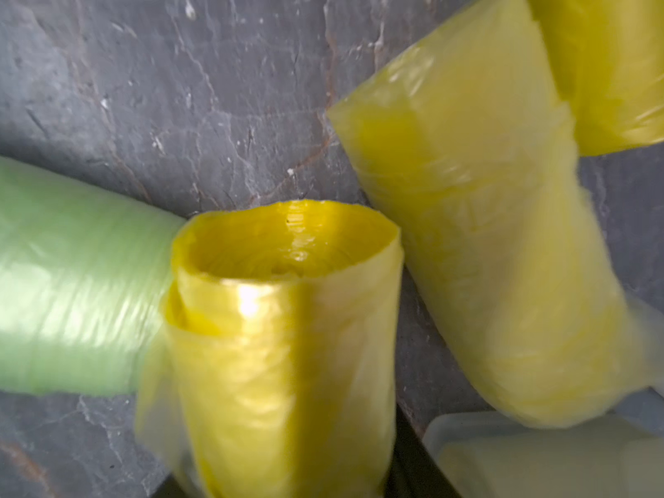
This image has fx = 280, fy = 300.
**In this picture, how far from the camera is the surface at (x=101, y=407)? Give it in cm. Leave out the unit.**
11.0

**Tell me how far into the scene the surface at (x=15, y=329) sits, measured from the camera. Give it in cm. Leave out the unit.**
5.6

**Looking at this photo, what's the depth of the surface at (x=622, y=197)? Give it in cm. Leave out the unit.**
16.9

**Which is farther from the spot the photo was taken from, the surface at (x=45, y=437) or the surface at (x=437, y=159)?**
surface at (x=45, y=437)

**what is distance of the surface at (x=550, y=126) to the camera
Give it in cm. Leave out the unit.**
8.2

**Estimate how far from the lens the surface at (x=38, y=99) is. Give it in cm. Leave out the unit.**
8.0

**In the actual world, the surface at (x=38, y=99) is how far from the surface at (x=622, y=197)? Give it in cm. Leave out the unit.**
26.9

